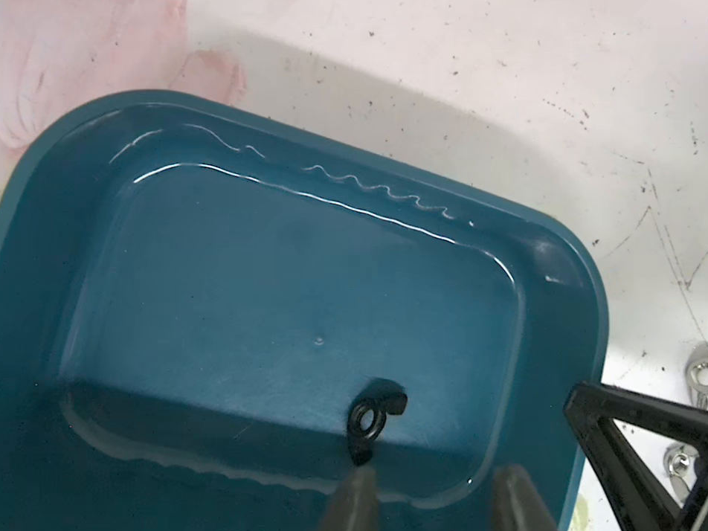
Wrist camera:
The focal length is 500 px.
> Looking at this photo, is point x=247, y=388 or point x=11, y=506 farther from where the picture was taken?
point x=247, y=388
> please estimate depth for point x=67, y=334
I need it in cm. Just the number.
25.5
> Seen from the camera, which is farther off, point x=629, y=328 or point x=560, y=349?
point x=629, y=328
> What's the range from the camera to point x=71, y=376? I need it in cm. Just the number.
25.9
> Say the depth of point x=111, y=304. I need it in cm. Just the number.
26.0
